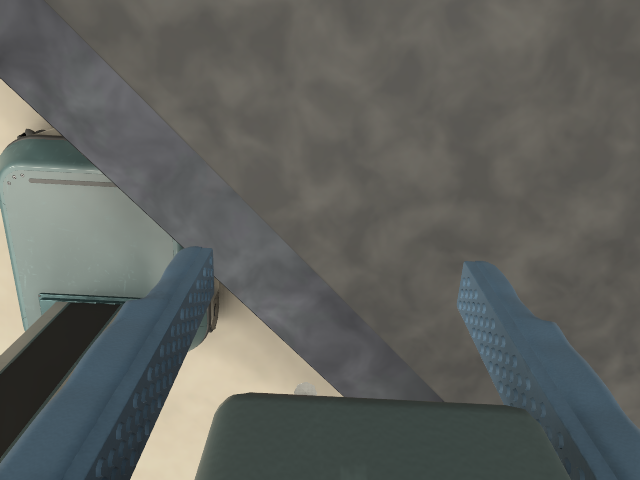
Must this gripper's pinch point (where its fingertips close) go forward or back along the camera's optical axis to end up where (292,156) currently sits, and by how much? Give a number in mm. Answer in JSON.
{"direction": "forward", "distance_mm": 288}

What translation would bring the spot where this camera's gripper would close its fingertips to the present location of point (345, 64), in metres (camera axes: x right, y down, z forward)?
(0.016, -0.160, 0.258)

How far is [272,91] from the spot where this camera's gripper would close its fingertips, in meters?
0.305

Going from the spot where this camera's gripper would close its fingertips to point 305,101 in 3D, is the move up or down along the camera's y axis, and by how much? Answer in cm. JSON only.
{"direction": "up", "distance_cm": 13.2}

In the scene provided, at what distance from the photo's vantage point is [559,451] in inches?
3.77

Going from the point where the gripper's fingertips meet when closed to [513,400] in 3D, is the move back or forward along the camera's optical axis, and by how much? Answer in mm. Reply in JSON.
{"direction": "back", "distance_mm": 51}

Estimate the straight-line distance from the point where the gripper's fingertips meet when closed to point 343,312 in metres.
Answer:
0.356

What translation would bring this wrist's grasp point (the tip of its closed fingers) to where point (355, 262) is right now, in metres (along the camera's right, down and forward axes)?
(0.029, 0.010, 0.325)

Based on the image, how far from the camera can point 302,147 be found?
0.453 m

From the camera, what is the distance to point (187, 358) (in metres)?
1.580

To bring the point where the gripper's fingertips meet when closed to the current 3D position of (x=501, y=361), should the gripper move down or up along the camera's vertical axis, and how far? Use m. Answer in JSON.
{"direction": "down", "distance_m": 0.018}

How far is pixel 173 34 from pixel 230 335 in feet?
4.023

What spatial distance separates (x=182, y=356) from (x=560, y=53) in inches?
16.37

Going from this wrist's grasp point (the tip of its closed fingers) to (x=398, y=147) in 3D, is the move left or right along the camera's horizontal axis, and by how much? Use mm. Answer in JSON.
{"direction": "right", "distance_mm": 64}

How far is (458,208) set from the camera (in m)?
0.471

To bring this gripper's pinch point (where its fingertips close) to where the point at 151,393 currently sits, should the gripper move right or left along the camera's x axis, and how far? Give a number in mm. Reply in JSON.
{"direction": "left", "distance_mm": 41}

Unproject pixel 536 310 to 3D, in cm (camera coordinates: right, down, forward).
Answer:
(21.7, 7.1, 50.9)

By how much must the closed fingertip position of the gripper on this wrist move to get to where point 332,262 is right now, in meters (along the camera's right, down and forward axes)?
(0.007, 0.010, 0.326)

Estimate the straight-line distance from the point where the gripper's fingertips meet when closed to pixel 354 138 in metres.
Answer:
0.300

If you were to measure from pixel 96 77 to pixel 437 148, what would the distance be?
11.93 inches
